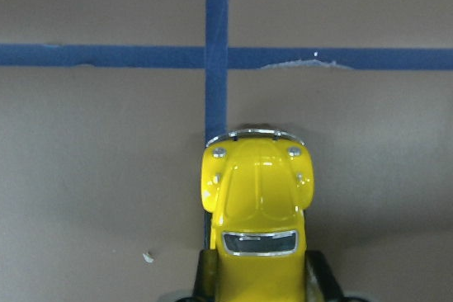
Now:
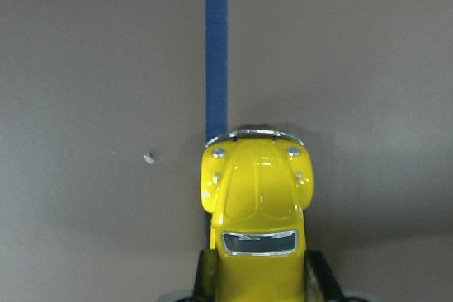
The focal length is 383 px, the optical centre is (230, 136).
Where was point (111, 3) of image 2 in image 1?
[113, 108]
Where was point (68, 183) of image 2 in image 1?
[70, 277]
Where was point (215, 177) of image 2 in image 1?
moved
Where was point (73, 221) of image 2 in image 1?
out of view
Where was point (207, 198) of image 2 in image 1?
moved
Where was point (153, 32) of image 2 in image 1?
[153, 136]
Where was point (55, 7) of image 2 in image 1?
[58, 110]
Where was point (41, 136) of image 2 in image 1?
[43, 233]
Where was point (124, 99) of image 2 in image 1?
[124, 199]
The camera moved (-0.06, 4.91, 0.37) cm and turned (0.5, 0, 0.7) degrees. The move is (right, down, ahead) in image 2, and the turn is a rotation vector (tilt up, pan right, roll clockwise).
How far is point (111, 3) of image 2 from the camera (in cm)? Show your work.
In image 1: (113, 108)
Lens distortion: small
Without the rotation = (113, 108) rotated by (-0.5, 0, -0.7) degrees = (113, 113)
Disparity in y = 113 - 3 = 110 px
Pixels from centre = 113 - 136 = -23 px
Depth = (focal length * move down - pixels from centre * move ahead) / disparity = (383 * 4.91 - (-23) * 0.37) / 110 = (1880.53 - (-8.51)) / 110 = 1889.04 / 110 = 17.2 cm
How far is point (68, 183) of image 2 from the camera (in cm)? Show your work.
In image 1: (70, 277)
Lens distortion: small
Without the rotation = (70, 277) rotated by (-0.5, 0, -0.7) degrees = (71, 283)
Disparity in y = 283 - 183 = 100 px
Pixels from centre = 283 - 136 = 147 px
Depth = (focal length * move down - pixels from centre * move ahead) / disparity = (383 * 4.91 - 147 * 0.37) / 100 = (1880.53 - 54.39) / 100 = 1826.14 / 100 = 18.3 cm
